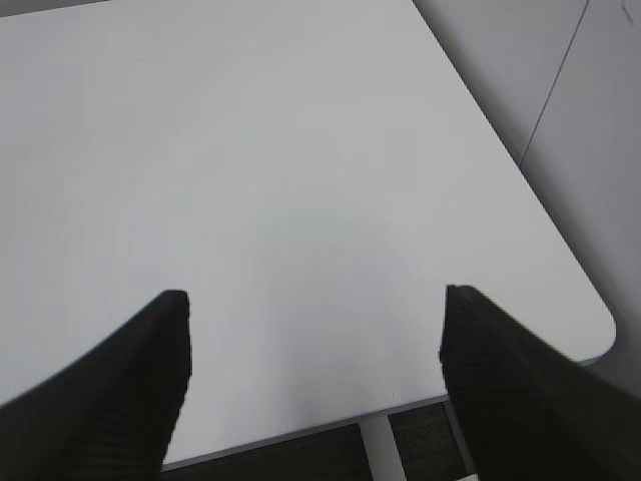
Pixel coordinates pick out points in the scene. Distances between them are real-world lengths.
Straight-line distance, the spot at pixel 12,101 to the spot at pixel 12,140: six centimetres.
The direct distance between the spot at pixel 329,464 and the spot at pixel 98,100 works out to eighty-one centimetres.
The segment joining the spot at pixel 450,349 and the spot at pixel 100,438 has a length of seven centimetres.
The spot at pixel 12,140 has a depth from the camera of forty-eight centimetres.
Measured from the camera, the farther of the spot at pixel 450,349 and the spot at pixel 329,464 is the spot at pixel 329,464.
